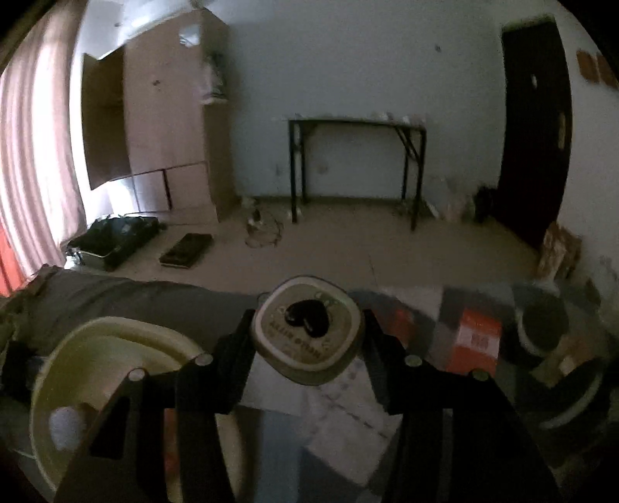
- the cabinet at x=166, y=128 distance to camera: 1.3 meters
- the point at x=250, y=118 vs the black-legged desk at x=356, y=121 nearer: the black-legged desk at x=356, y=121
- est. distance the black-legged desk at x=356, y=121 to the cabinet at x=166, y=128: 1.3 meters
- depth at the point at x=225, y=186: 1.7 meters
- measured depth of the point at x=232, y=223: 1.6 meters
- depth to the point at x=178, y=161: 1.4 meters
